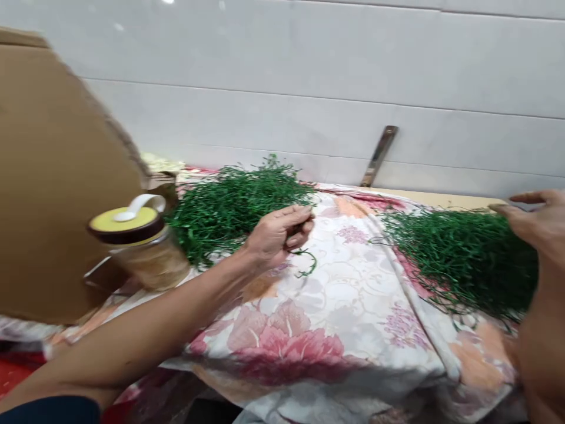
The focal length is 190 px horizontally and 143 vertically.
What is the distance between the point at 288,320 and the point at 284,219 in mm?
204

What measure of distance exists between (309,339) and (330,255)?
17.9 centimetres

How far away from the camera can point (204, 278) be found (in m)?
0.254

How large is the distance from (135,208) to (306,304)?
0.986ft

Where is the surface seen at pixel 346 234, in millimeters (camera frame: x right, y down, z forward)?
(155, 72, 443)

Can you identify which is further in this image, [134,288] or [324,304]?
[134,288]

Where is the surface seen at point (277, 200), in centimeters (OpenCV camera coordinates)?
(-1.0, -3.6, 45.7)

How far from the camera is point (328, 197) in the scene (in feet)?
1.911

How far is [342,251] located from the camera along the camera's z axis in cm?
39.3

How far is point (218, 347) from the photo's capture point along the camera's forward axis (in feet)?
0.889

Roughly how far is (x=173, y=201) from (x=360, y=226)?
435 millimetres

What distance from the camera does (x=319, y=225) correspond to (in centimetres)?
47.0

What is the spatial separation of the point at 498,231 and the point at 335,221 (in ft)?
1.019

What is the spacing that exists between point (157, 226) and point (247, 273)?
136 mm

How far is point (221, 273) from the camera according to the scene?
0.253m

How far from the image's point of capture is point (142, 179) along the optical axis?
36.9 cm

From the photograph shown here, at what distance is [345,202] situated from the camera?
21.96 inches

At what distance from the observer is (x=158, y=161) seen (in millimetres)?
721

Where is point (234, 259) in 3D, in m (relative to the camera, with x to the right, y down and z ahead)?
(-0.059, 0.081, 0.255)

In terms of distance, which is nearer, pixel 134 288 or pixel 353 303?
pixel 353 303
